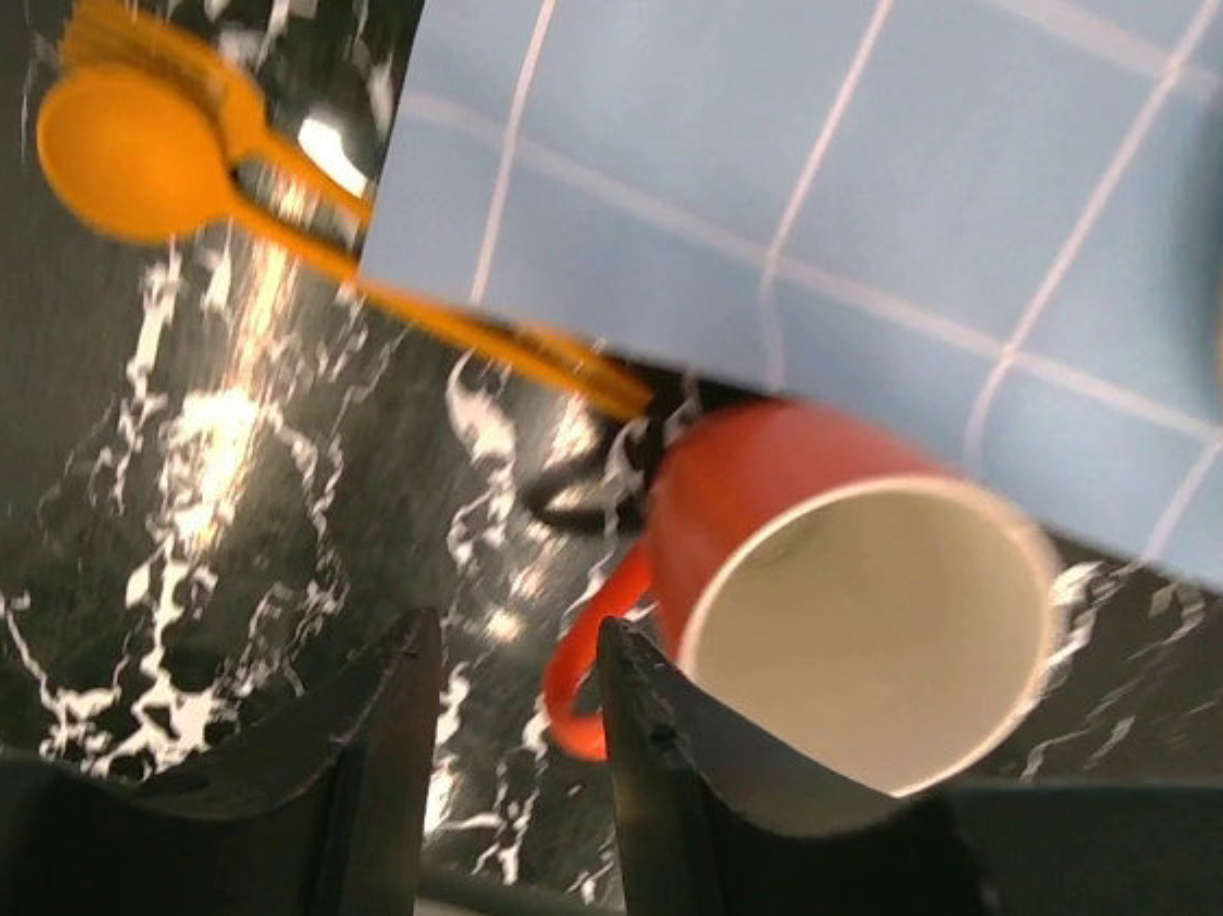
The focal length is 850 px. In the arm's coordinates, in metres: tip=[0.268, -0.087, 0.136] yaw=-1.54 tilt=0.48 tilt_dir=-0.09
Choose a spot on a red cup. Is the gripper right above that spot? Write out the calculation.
Red cup: at (858, 599)
Where the gripper would land: (499, 438)
Gap right in the image: about 0.090 m
Gap up in the image: about -0.024 m
Image right, in the arm's axes = (cos(yaw), sin(yaw)) = (cos(-1.54), sin(-1.54)) = (0.031, -1.000)
Image up, in the arm's axes = (-sin(yaw), cos(yaw)) = (1.000, 0.031)
Move = gap right * image right + gap up * image up = 0.090 * (0.031, -1.000) + (-0.024) * (1.000, 0.031) = (-0.021, -0.091) m
Target = tip + move = (0.268, -0.087) + (-0.021, -0.091) = (0.247, -0.178) m
Distance to move = sqrt((-0.021)^2 + (-0.091)^2) = 0.093 m
Lined up (within 0.02 m)? 0.093 >= 0.02, so no
